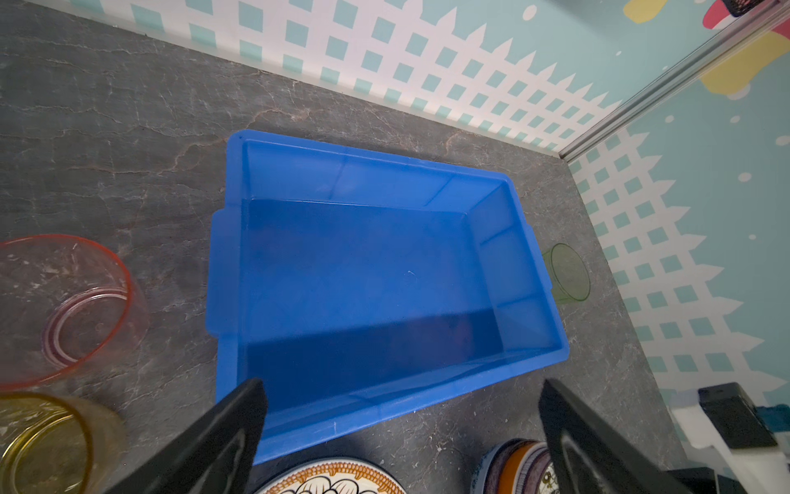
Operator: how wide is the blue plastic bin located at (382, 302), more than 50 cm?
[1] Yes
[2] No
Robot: 2
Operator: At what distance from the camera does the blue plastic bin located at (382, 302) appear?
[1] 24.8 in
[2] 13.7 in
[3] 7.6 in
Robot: 2
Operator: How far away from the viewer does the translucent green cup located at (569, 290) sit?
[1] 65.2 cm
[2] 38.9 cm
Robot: 2
